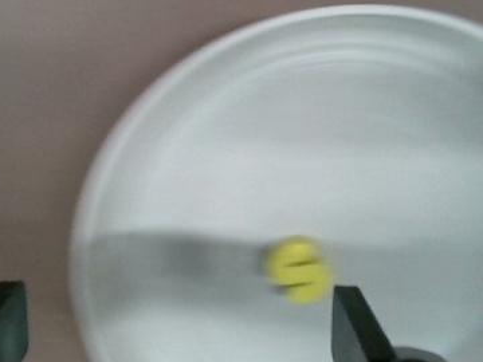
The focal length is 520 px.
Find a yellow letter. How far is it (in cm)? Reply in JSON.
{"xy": [295, 268], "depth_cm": 20.0}
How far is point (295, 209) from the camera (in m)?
0.200
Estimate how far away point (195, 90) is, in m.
0.179
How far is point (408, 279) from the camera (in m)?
0.203
